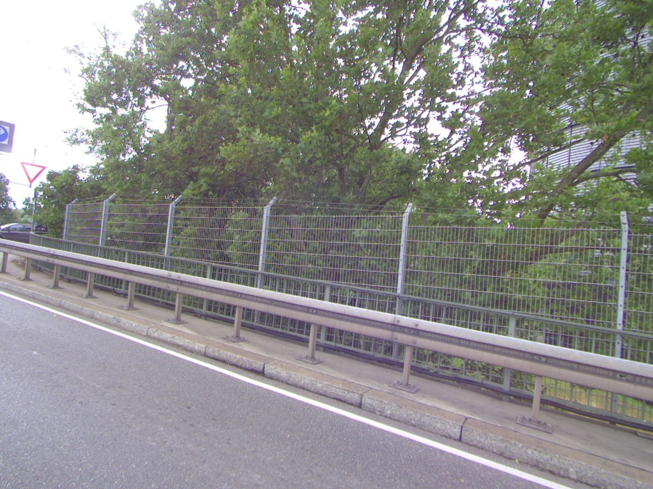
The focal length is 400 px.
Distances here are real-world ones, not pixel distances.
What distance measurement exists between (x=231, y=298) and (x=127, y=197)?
860cm

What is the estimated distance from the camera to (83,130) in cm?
1934

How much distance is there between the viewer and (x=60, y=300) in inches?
289

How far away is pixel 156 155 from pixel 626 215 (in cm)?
1252

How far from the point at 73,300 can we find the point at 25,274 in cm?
422

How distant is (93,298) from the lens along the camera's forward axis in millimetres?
7876

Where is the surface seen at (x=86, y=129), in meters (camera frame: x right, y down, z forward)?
(-11.88, -5.48, 19.58)

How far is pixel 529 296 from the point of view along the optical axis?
198 inches

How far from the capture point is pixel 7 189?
1647 inches

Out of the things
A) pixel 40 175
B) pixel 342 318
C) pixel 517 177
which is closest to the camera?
pixel 342 318

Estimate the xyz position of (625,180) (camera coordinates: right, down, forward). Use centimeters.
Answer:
(541, -111, 756)

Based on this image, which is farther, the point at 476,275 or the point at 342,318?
the point at 476,275

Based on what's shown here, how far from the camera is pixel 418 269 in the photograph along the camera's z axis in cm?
660

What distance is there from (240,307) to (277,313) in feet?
2.43

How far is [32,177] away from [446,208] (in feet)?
48.6

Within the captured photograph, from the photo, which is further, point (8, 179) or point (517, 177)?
point (8, 179)

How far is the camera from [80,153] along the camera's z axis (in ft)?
68.2

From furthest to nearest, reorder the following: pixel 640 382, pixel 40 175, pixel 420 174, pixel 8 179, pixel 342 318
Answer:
pixel 8 179, pixel 40 175, pixel 420 174, pixel 342 318, pixel 640 382

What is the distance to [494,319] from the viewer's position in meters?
5.80

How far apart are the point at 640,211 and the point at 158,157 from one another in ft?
41.7

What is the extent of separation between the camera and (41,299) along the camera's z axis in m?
7.61

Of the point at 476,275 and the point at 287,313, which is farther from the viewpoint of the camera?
the point at 476,275

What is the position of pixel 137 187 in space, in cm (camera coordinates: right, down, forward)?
(-614, -178, 1287)
